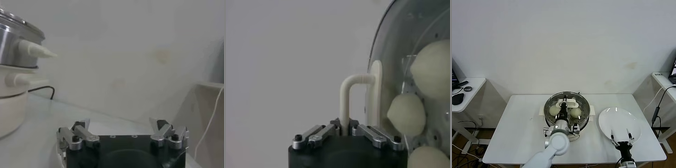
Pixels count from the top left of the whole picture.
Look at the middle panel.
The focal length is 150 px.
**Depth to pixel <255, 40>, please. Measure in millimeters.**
494

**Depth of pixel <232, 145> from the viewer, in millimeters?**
499

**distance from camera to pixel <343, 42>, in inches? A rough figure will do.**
20

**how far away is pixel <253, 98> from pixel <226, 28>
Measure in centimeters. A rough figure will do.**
25

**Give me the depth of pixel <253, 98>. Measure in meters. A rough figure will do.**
0.50

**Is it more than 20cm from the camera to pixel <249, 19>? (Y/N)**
Y

